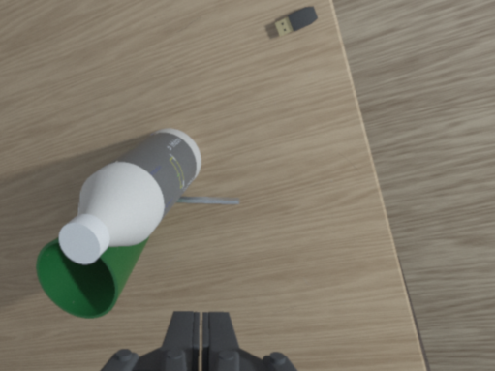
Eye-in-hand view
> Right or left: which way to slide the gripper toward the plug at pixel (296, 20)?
Easy: right.
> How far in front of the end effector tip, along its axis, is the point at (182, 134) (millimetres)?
Roughly 254 mm ahead of the tips.
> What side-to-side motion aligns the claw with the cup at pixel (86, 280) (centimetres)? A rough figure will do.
Probably 12 cm to the left.
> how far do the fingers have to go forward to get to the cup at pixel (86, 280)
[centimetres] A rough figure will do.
Something like 26 cm.
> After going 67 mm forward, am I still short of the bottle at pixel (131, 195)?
yes
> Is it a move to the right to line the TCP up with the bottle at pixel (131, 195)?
no
